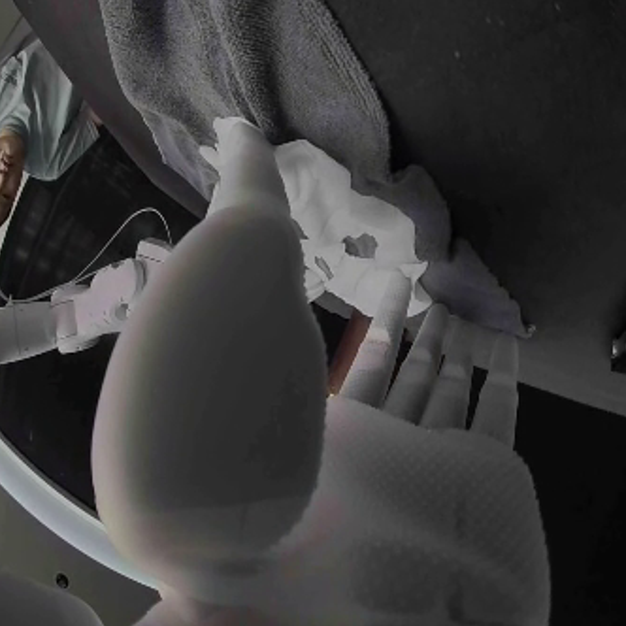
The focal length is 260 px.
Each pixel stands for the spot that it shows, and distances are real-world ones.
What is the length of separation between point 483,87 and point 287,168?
96 mm

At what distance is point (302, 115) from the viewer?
0.092 meters

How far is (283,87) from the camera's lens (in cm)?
8.1

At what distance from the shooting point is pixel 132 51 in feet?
0.249

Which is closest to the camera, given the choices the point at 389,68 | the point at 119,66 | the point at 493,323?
the point at 389,68

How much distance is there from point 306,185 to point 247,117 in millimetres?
43

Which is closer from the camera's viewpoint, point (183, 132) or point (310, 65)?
point (310, 65)

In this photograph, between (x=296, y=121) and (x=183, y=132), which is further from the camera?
(x=183, y=132)

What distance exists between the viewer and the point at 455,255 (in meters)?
0.116

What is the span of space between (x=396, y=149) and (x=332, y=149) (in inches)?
1.17

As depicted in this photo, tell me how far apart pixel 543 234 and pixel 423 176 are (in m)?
0.054

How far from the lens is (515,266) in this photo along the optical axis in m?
0.098

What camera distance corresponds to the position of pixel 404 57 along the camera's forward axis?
0.178 ft

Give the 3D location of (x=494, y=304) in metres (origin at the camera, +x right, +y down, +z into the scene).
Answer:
(0.109, -0.002, 0.131)

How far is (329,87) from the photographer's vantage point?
0.240 ft

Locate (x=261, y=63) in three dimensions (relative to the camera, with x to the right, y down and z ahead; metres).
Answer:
(-0.018, -0.068, 0.070)

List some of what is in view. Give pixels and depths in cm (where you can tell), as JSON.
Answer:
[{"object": "mat", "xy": [223, 16], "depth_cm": 5.4}, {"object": "crumpled white mask", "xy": [345, 215]}]

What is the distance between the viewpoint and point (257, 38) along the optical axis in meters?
0.061
